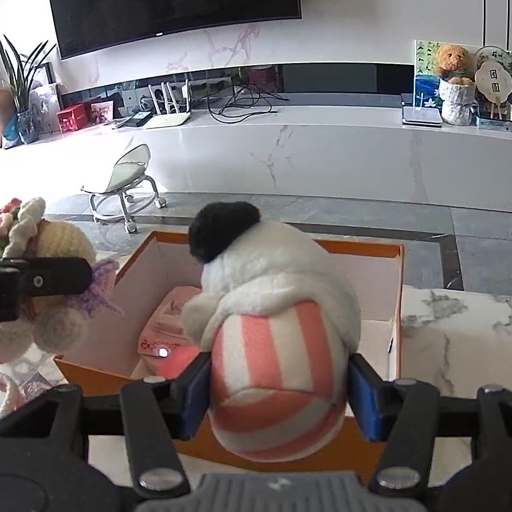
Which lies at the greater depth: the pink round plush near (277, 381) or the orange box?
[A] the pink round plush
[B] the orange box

B

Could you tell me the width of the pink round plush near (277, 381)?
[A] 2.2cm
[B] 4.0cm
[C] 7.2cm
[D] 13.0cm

B

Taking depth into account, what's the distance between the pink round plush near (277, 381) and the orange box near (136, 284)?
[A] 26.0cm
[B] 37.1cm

B

